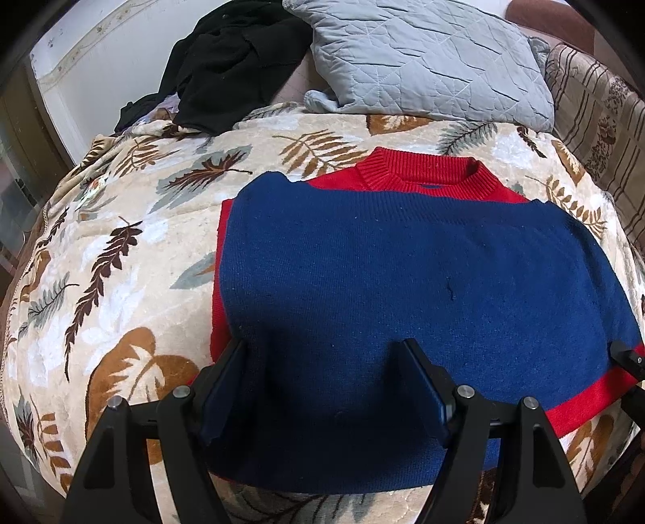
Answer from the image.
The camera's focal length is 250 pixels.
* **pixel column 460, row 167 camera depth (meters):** 0.227
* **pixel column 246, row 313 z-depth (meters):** 0.140
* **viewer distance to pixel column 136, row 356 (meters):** 0.152
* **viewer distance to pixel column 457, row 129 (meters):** 0.315
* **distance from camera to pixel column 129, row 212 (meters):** 0.265
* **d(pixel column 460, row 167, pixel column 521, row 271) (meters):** 0.150
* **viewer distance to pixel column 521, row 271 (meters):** 0.138
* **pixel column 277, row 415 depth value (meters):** 0.109
